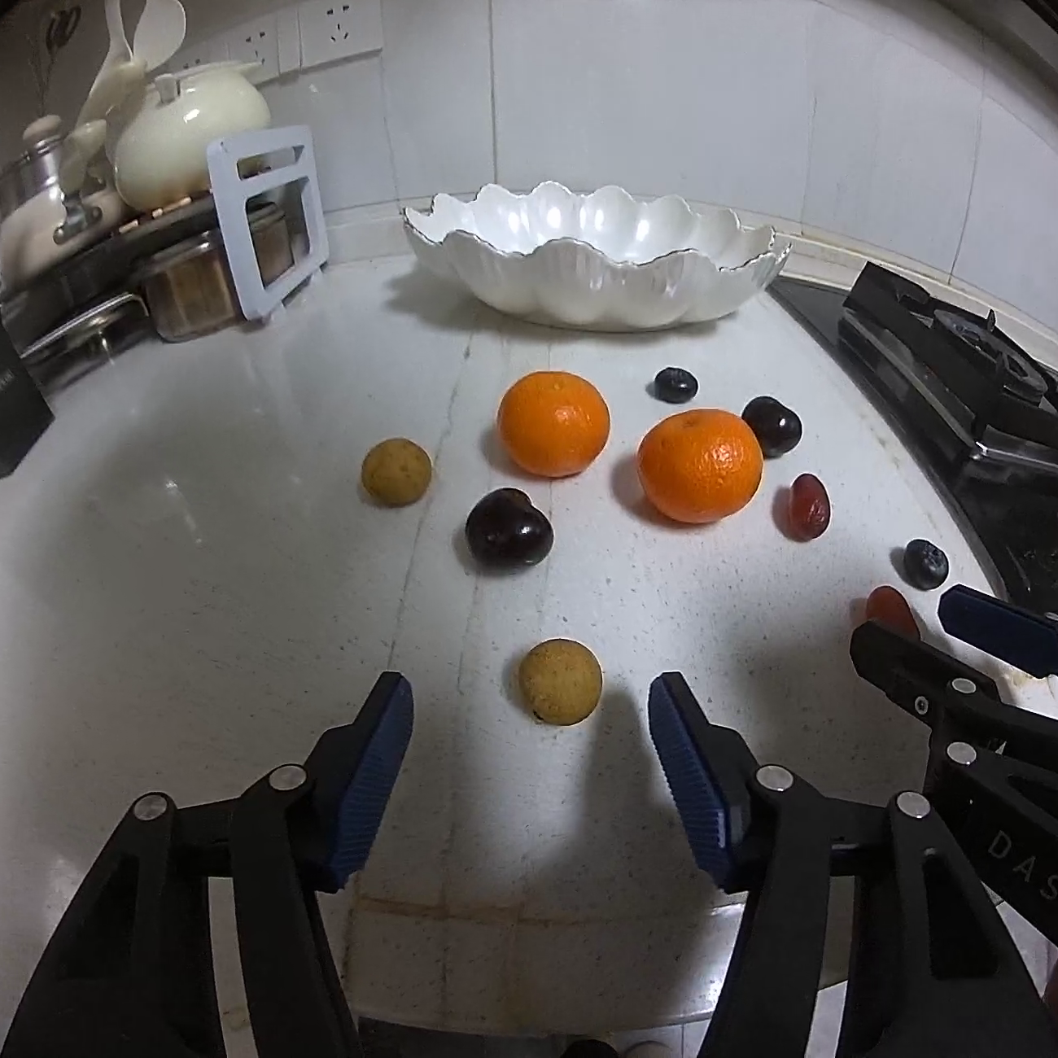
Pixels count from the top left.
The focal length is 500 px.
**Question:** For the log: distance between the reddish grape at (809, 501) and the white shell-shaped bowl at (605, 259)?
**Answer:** 154 mm

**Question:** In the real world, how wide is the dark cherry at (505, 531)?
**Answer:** 25 mm

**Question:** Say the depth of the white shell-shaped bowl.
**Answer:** 220 mm

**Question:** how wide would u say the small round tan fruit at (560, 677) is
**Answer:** 22 mm

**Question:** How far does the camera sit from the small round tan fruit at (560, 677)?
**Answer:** 127 mm

